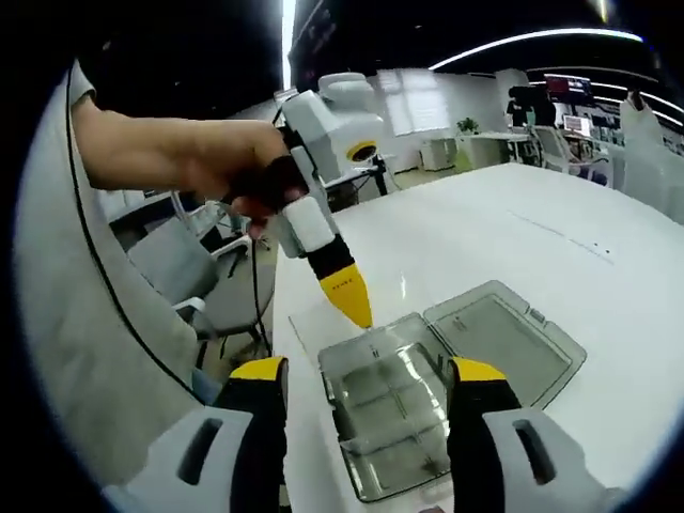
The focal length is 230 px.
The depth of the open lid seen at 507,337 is 20.0 cm.
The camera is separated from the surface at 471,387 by 7.2 cm.
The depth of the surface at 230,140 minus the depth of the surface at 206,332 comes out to -63.2 cm.
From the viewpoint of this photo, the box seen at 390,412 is 18.4 cm away.
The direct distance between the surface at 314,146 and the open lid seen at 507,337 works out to 26.0 cm.
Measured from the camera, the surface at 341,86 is 12.8 cm away.
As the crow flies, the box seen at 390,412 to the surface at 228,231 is 342.7 cm.
